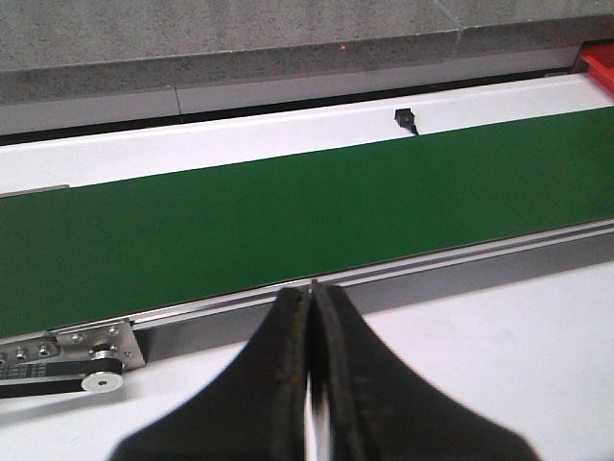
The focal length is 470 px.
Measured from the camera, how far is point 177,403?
365 millimetres

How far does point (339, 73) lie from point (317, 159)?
20.9 cm

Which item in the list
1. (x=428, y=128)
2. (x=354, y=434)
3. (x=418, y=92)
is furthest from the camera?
(x=418, y=92)

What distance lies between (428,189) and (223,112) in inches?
12.58

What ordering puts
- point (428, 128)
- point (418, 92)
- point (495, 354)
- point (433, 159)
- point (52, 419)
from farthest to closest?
point (418, 92) → point (428, 128) → point (433, 159) → point (495, 354) → point (52, 419)

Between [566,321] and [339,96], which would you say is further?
[339,96]

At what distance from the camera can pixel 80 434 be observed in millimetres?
348

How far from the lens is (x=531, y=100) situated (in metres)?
0.67

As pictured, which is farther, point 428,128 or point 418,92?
point 418,92

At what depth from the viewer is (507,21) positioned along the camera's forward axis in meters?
0.63

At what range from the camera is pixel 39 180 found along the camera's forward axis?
54.0 centimetres

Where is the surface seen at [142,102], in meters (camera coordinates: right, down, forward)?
(-0.208, -0.134, 0.594)

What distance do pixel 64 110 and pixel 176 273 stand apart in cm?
33.4

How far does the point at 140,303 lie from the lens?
0.35m

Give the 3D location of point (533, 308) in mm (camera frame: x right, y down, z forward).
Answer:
(205, 90, 429)

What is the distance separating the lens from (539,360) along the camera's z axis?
0.39 metres

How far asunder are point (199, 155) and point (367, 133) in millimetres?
217

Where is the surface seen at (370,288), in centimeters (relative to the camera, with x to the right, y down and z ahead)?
(5.9, 7.5, 44.4)

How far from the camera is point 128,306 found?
344 mm

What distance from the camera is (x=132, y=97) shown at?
587 millimetres

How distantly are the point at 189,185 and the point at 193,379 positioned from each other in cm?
16.8

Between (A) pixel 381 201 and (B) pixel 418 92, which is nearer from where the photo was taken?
(A) pixel 381 201

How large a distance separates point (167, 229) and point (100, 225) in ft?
0.19
